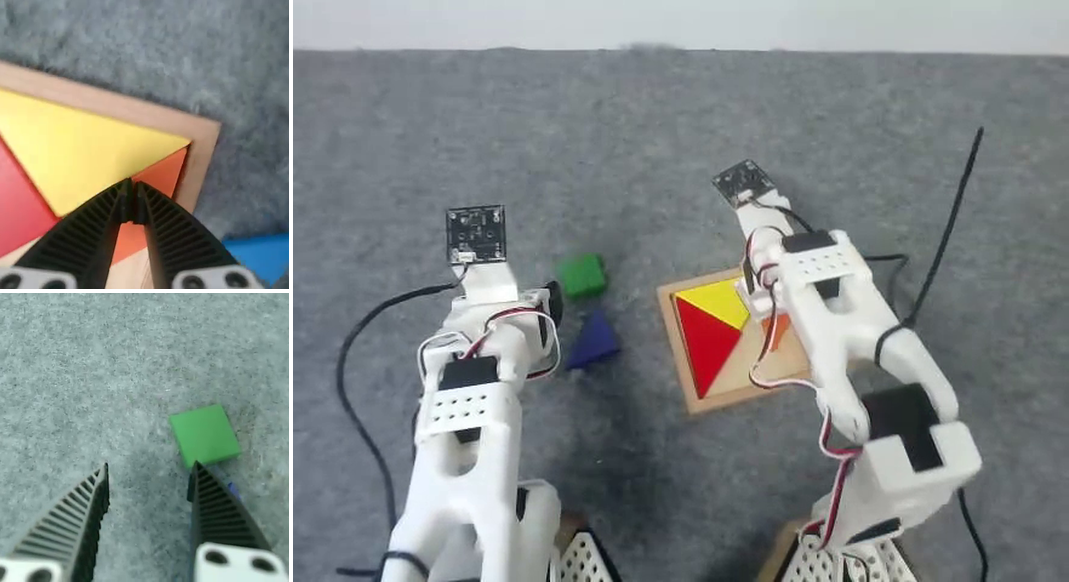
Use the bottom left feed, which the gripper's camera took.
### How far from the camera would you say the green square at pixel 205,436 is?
0.166 metres.

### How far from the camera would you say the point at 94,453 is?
0.175 metres.

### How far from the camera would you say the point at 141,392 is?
0.188 metres.

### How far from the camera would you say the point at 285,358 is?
0.197 metres.

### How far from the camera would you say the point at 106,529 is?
0.162 metres.

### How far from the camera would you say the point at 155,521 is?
0.163 metres.

